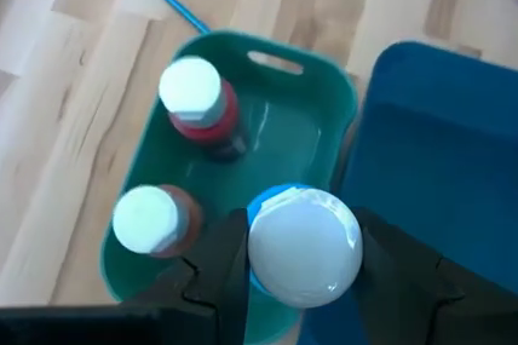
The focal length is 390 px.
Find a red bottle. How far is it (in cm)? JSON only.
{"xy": [197, 96], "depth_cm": 16.5}
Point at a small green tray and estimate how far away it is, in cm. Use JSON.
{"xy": [298, 107], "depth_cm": 26.1}
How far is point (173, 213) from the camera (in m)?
0.156
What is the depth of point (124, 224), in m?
0.156
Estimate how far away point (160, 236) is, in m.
0.155
